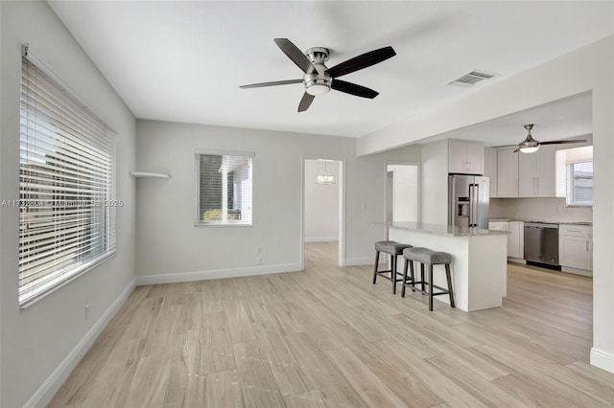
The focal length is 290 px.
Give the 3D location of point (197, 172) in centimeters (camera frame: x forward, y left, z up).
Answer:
(471, 179, 51)

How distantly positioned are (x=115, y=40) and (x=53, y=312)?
2.05 metres

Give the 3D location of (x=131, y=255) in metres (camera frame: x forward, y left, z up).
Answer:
(4.17, 2.53, -0.74)

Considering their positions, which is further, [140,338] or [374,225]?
[374,225]

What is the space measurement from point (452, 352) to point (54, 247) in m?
3.20

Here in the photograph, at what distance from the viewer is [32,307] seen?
1699 millimetres

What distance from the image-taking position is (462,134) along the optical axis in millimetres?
5020

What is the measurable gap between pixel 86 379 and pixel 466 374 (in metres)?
2.79

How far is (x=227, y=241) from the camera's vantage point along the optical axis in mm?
4871

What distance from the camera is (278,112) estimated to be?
407cm

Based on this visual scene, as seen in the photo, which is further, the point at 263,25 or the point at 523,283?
the point at 523,283

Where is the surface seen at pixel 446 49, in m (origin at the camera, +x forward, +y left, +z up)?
(2.36, -1.14, 1.27)

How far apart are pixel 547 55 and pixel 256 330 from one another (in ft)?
11.8

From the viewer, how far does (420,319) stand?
3166mm

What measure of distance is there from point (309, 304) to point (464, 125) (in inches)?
113

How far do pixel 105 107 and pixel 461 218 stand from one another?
586 centimetres

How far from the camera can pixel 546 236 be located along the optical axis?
5.64 m

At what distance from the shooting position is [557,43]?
2.26 meters

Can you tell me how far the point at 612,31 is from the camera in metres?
2.10

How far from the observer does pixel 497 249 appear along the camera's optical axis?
3561 millimetres

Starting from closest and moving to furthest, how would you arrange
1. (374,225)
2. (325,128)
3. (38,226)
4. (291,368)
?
(38,226) → (291,368) → (325,128) → (374,225)

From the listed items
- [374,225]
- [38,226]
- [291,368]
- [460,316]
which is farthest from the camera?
[374,225]
